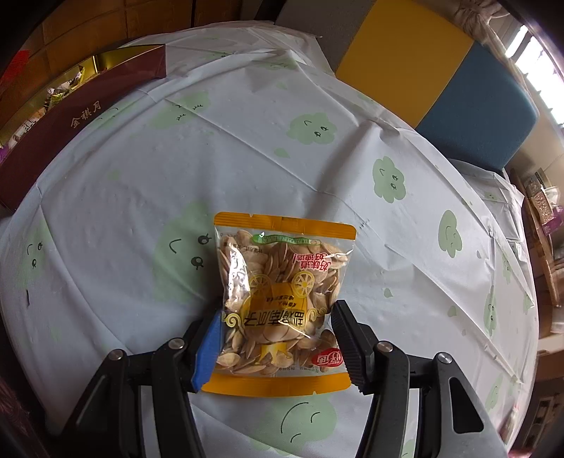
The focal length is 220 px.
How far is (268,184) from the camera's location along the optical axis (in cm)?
15.4

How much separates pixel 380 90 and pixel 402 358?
86.6 cm

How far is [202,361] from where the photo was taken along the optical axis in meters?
0.070

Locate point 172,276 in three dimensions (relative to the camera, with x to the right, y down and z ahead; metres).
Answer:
(-0.063, 0.017, 0.114)

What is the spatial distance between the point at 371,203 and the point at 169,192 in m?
0.157

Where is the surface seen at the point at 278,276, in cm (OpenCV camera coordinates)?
(-0.1, 1.5, 10.9)

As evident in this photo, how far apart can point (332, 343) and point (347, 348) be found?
19 millimetres

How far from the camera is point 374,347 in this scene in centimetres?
7.5

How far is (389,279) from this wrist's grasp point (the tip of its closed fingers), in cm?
8.3

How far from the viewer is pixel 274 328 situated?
95 millimetres

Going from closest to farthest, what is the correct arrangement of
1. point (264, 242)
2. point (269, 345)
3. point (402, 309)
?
point (269, 345), point (264, 242), point (402, 309)

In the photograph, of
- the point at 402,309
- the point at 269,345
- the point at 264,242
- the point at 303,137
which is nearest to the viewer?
the point at 269,345

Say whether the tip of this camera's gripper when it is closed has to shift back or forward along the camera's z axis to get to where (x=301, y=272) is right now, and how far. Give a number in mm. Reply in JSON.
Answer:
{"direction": "back", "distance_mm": 21}

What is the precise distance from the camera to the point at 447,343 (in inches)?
5.35

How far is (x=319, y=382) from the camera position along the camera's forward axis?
99 millimetres

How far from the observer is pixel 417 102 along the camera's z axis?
528 millimetres

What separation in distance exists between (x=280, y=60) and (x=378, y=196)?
251 mm

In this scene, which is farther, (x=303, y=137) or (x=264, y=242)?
(x=303, y=137)

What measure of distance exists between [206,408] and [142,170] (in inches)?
6.55

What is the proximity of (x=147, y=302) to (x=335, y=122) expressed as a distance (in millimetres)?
238

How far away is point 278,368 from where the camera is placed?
0.315 feet

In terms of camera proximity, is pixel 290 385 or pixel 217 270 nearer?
pixel 290 385

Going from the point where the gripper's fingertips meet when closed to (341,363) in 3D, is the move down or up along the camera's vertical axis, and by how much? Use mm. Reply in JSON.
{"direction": "down", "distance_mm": 27}

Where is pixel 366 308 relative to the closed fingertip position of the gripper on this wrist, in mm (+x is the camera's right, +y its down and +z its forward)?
(57, 6, 4)

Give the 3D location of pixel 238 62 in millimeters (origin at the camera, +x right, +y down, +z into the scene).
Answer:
(-60, -268, 227)

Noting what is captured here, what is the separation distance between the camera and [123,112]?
6.27 inches
